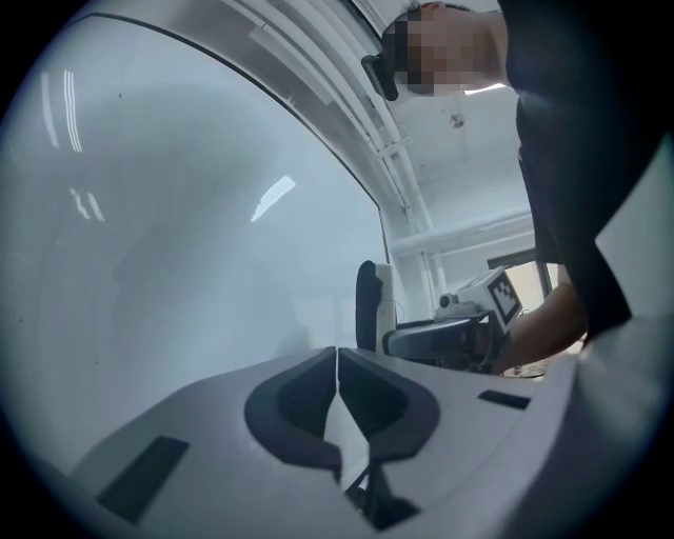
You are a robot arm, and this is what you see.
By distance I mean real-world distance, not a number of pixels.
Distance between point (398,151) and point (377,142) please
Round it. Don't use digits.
twenty-six centimetres
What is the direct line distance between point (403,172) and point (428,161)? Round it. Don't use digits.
seventy-one centimetres
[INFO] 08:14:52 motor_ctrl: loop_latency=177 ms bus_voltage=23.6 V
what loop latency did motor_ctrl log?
177 ms
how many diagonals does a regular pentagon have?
five
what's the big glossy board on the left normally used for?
writing with dry-erase markers
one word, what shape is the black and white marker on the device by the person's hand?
square
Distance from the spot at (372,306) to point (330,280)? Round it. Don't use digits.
fifteen centimetres
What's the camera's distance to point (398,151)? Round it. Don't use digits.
one hundred thirty-seven centimetres
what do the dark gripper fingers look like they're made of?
black rubber or soft plastic
